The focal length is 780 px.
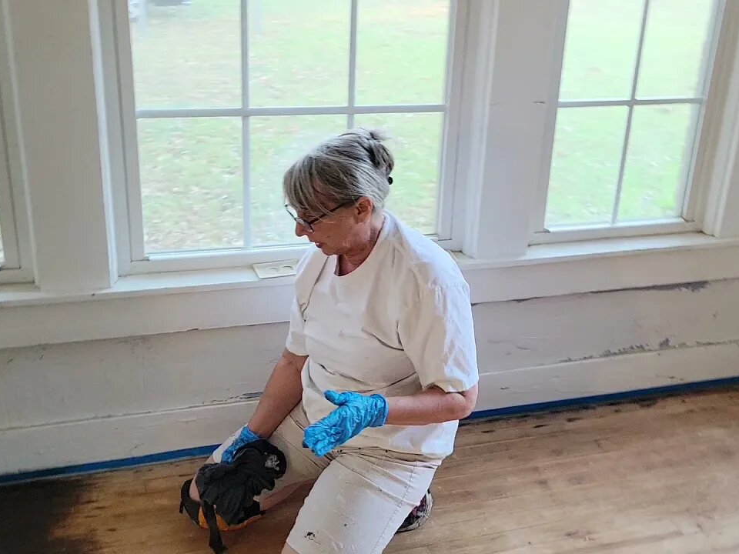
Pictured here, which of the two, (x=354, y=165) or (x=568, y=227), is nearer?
(x=354, y=165)

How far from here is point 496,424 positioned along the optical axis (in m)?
2.54

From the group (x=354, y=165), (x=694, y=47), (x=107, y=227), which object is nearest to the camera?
(x=354, y=165)

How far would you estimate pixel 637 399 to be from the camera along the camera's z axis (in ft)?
8.91

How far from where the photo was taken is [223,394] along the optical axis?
2.28 meters

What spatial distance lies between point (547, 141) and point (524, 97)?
19 centimetres

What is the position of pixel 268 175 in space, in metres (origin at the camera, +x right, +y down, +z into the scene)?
(-0.28, -0.28, 2.15)

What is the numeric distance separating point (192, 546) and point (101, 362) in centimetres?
55

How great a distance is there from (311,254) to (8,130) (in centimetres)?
78

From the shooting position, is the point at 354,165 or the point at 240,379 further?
the point at 240,379

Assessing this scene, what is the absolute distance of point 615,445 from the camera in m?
2.46

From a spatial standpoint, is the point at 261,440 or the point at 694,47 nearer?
the point at 261,440

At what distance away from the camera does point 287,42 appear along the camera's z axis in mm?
2047

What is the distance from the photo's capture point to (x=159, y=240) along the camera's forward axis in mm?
2140

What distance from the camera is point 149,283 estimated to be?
2.08 meters

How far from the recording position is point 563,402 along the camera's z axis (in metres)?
2.66

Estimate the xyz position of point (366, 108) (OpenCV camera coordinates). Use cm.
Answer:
(-1, -47, 217)

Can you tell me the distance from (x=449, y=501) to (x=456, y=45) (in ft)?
4.18

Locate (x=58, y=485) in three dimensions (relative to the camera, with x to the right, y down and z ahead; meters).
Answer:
(-0.85, 0.57, 2.17)

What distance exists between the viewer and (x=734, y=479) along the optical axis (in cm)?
230

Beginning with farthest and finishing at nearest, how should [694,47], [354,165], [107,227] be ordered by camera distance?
[694,47] → [107,227] → [354,165]

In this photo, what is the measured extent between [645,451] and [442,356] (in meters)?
1.09

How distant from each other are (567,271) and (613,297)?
24 cm
